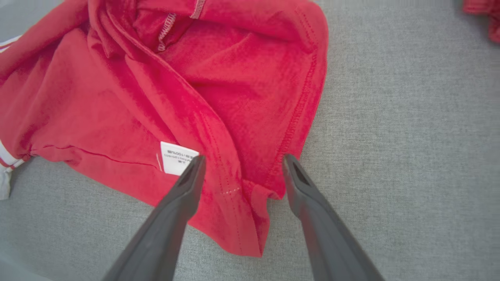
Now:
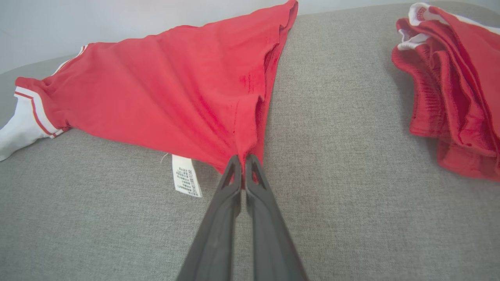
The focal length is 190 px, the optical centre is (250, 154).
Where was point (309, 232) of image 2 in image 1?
[366, 99]
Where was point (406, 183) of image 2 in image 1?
[458, 56]
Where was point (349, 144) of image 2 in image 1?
[404, 23]
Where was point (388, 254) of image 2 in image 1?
[440, 115]
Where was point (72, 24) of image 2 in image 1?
out of view
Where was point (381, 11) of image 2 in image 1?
out of view
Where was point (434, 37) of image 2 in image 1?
out of view
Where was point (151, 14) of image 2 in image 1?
out of view
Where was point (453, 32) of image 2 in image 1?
out of view
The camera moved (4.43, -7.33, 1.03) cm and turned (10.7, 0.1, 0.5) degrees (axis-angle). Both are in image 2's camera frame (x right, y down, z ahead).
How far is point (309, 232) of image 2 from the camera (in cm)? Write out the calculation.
In image 1: (366, 99)
Lens distortion: small
Without the rotation = (366, 99) rotated by (-10.7, -0.1, -0.5) degrees = (361, 135)
Disparity in y = 135 - 232 = -97 px
Pixels from centre = 135 - 154 = -19 px
Depth = (focal length × move down - pixels from centre × move ahead) / disparity = (190 × (-7.33) - (-19) × 1.03) / (-97) = (-1392.7 - (-19.57)) / (-97) = -1373.13 / (-97) = 14.2 cm
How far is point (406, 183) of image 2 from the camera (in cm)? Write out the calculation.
In image 1: (458, 56)
Lens distortion: too large to triangulate
Depth ≈ 14.1 cm
